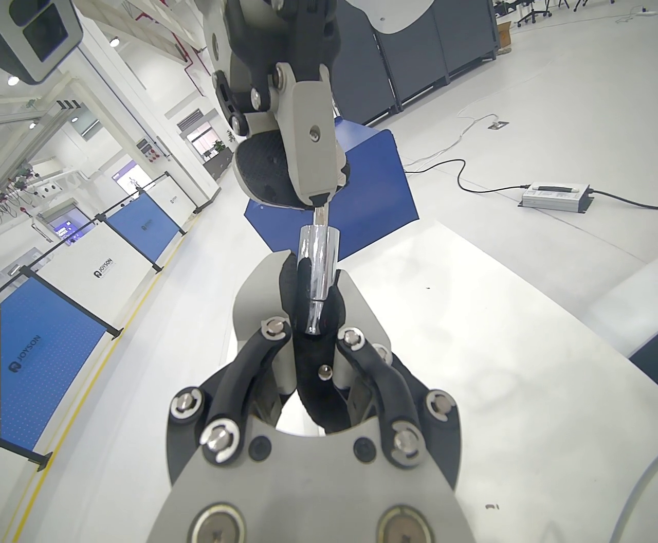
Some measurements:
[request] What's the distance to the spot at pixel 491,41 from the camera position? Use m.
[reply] 3.20 m
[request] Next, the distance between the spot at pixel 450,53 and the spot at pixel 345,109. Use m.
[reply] 1.67 m
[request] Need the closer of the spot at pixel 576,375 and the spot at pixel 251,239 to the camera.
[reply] The spot at pixel 576,375
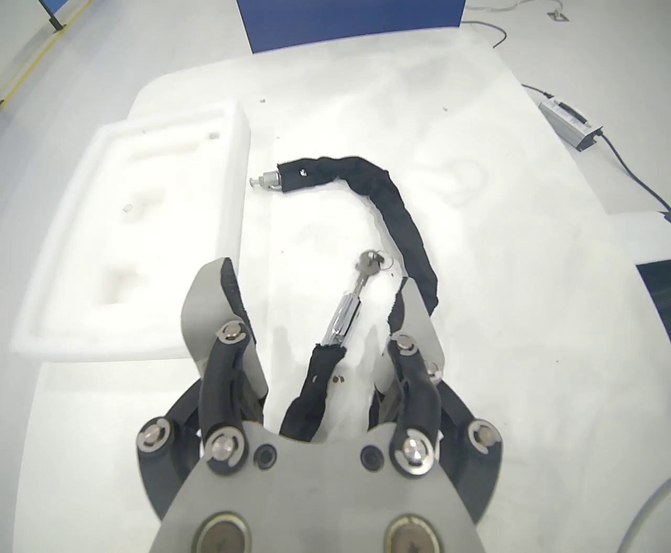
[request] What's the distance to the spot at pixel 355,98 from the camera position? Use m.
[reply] 0.34 m
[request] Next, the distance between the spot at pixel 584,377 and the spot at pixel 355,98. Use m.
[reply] 0.40 m
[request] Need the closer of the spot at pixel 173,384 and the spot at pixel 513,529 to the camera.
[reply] The spot at pixel 513,529
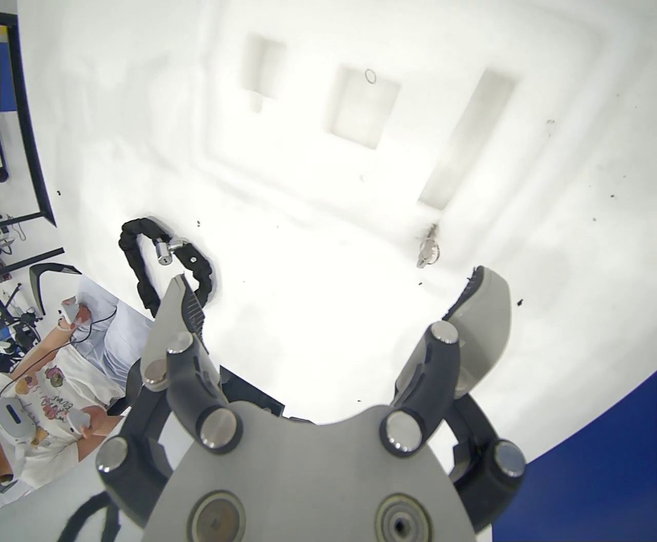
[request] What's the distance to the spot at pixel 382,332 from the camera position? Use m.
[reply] 0.30 m
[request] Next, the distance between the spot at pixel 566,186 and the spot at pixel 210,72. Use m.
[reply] 0.32 m
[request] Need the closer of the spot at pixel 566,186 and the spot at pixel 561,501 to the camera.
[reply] The spot at pixel 566,186
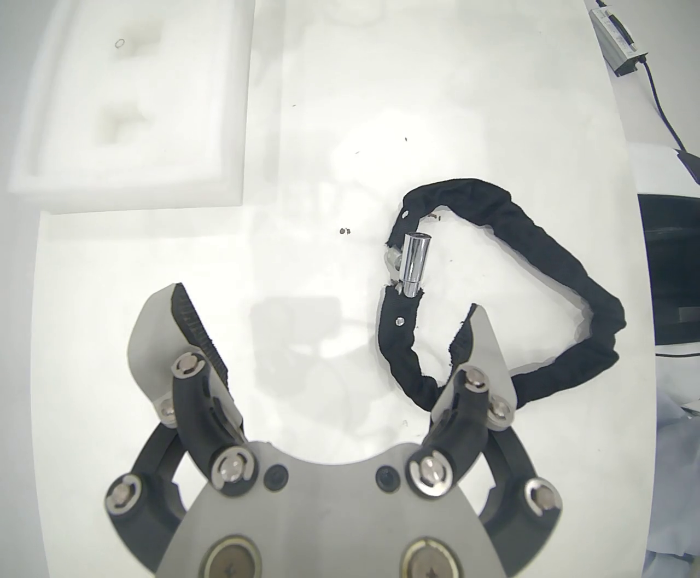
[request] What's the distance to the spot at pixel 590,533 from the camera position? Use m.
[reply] 0.20 m
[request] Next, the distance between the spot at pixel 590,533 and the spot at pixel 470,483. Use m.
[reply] 0.13 m
